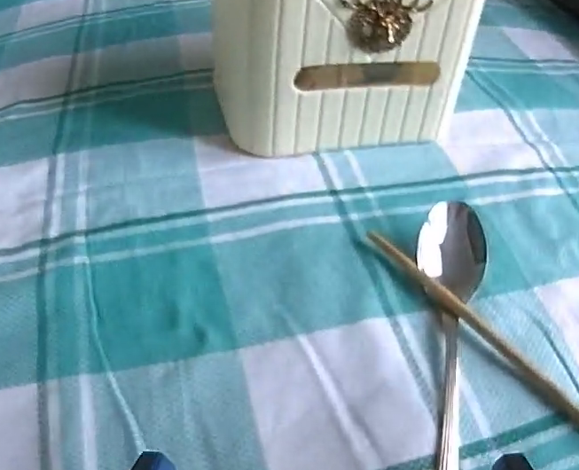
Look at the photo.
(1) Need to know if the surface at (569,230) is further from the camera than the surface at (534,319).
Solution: yes
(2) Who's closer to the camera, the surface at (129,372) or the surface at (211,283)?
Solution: the surface at (129,372)
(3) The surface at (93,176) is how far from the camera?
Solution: 34.1 cm
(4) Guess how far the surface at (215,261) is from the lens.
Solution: 29.4 cm
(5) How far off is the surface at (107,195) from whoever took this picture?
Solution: 32.9 cm
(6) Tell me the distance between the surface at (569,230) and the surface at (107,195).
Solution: 29.8 cm
